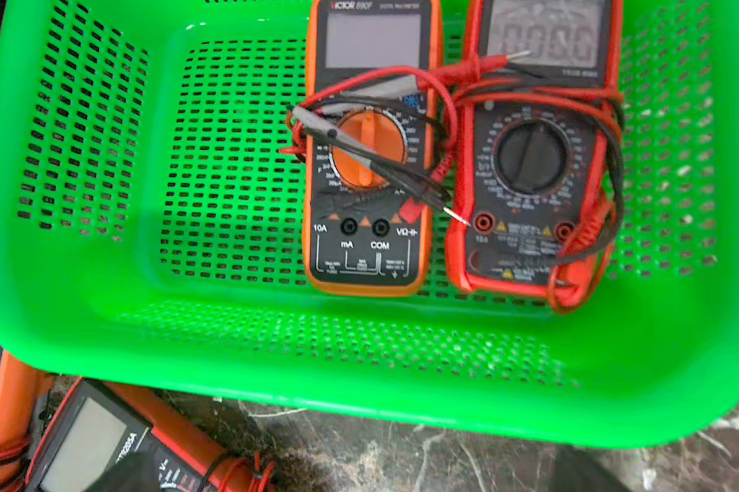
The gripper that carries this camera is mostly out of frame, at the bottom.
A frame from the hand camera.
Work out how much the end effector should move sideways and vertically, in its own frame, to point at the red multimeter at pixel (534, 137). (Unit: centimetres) right: 9.2 cm; up: 3.6 cm
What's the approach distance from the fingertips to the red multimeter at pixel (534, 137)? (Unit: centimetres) about 15.2 cm
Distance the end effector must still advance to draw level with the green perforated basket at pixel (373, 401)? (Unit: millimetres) about 66 mm
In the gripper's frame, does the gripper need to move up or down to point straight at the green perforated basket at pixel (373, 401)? down
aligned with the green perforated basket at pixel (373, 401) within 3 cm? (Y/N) N
